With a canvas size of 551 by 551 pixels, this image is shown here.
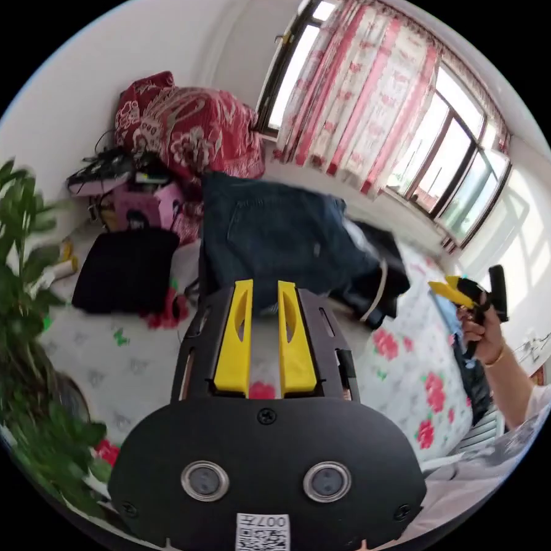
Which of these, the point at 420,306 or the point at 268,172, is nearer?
the point at 420,306

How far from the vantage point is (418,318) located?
78.0cm

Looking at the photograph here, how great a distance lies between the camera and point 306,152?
1159mm

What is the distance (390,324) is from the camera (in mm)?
666

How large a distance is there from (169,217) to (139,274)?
0.813 ft

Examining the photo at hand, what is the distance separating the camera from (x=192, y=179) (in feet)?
1.722

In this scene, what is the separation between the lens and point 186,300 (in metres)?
0.444

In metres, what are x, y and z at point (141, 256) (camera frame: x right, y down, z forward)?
(-0.377, -0.057, 0.396)

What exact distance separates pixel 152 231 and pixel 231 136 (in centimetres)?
58.3

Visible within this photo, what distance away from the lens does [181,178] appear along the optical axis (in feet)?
1.667

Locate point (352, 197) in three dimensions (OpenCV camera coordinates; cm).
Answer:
(71.8, -72.3, 143.4)

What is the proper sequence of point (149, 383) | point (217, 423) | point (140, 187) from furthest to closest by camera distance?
point (140, 187)
point (149, 383)
point (217, 423)

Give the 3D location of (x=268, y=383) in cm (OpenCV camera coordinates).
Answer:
(-1.5, 25.9, 36.4)

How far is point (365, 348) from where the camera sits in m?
0.535

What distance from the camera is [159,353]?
1.065 ft

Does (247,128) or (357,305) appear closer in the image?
(357,305)

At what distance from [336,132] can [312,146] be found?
0.787ft

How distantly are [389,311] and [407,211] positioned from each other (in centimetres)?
170.0

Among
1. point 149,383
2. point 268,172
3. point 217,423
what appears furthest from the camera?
point 268,172

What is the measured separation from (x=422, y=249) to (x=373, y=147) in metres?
1.565

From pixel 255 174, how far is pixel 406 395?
1.485 metres

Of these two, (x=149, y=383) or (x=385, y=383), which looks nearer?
(x=149, y=383)

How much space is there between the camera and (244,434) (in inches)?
1.51
